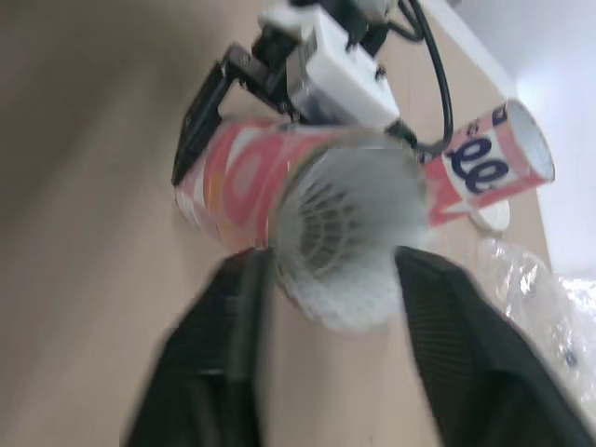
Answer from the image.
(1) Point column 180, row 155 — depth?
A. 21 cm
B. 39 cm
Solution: A
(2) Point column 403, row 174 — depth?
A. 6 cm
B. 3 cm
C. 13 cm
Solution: C
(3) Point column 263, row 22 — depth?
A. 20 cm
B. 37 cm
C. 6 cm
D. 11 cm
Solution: A
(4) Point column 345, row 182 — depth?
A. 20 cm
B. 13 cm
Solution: B
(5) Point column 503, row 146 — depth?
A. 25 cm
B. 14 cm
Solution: A
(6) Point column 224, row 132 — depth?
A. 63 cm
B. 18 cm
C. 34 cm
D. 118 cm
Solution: B
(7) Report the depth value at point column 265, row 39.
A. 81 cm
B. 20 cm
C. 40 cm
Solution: B
